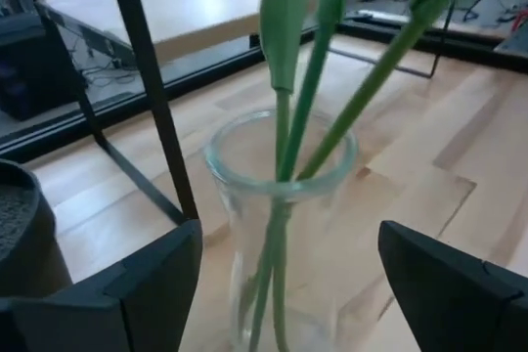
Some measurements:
Input: Which direction, left or right in the image, do you nudge the stem at <404, 40> to move it nearer the vase at <278, 210>?
Output: Left.
Input: Before grasping, the arm should get the stem at <404, 40> into the image centre. Should the camera yaw right or left?
Output: Right.
Input: Ranked by vertical place in the image, with rank 1 nearest the top edge, which of the vase at <278, 210> or the stem at <404, 40> has the higher-numbered rank?
Output: The vase.
